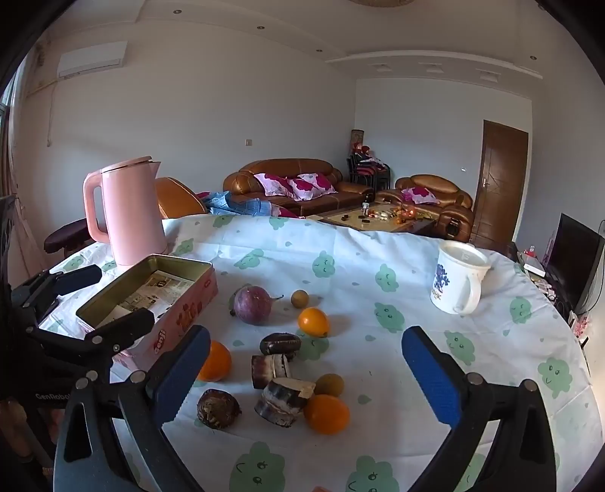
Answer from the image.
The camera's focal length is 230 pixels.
Could you estimate how far the spot at (398, 187) is from the camera? Reply in plain English. I'd say 354.7 cm.
Is the open tin box at (151, 291) in front of the purple round fruit at (252, 305), as seen from the camera? Write 1 for yes and 0 for no. 0
between the white mug at (459, 280) and the pink kettle at (129, 212) which is further from camera
Reply in plain English. The pink kettle sits farther back.
From where this photo was taken, how far away is the cloud-print cloth at (378, 246)? Reply in plain English. 43.8 cm.
Estimate the distance between the camera and the spot at (309, 352). Reply in plain English. 25.5 cm from the camera.
is the spot at (383, 143) nearer to camera compared to the spot at (139, 254)
Write 1 for yes and 0 for no. 0
